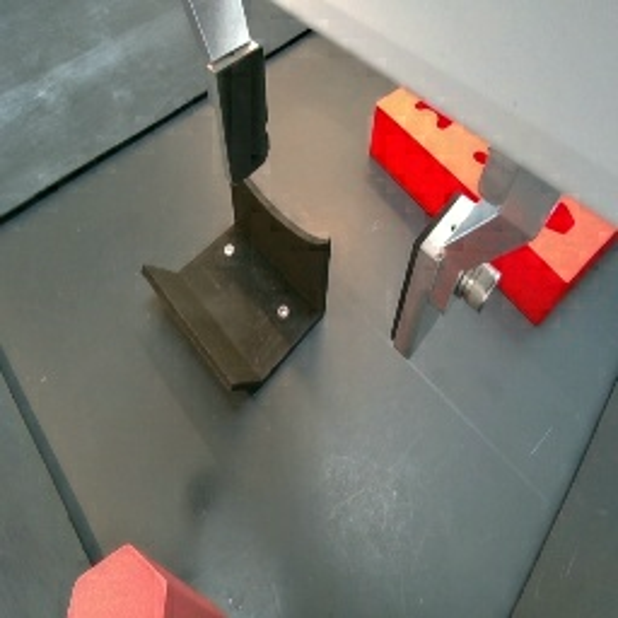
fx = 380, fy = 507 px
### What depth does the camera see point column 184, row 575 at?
It's roughly 252 millimeters from the lens.

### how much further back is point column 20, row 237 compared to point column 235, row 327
Just about 51 millimeters.

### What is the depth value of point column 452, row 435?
297 millimeters.

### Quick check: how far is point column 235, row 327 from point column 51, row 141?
Straight line: 275 millimeters.

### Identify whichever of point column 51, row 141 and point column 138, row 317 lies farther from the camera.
Point column 51, row 141 is deeper.

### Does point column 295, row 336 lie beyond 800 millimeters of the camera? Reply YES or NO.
NO

